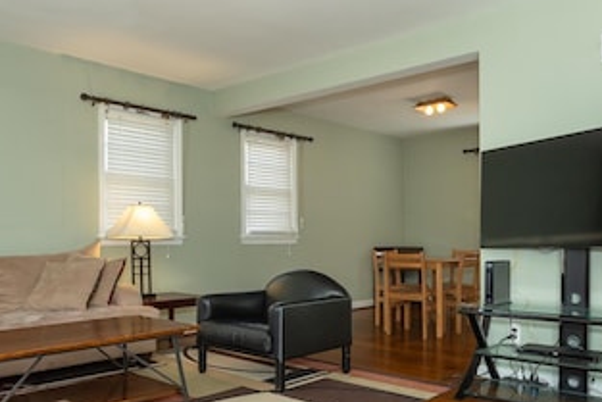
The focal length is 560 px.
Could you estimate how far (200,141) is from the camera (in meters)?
6.07

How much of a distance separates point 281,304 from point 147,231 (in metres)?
1.65

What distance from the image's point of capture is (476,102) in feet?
21.6

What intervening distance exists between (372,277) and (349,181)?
144 centimetres

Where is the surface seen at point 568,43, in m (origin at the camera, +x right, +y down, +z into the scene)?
(1.70, -1.00, 3.60)

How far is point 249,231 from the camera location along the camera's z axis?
6464 mm

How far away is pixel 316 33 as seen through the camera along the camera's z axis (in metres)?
4.50

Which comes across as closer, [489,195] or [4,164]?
[489,195]

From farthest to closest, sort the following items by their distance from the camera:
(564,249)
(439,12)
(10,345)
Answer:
(439,12) → (564,249) → (10,345)

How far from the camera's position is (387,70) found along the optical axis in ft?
15.1

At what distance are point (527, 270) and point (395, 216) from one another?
192 inches

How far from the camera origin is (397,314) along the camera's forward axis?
6.20 m

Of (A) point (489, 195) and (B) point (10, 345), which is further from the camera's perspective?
(A) point (489, 195)

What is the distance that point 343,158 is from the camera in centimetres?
775

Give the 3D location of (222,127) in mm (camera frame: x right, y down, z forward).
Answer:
(-853, -786, 6285)

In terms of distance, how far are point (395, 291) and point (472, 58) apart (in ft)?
8.91

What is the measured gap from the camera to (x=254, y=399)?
348 centimetres

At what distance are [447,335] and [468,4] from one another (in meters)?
3.19

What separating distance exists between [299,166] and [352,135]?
1221 millimetres

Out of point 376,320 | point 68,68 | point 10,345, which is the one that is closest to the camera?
point 10,345

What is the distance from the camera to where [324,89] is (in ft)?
16.8

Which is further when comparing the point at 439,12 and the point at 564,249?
the point at 439,12

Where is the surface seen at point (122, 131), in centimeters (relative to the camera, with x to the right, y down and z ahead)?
(-168, -64, 545)
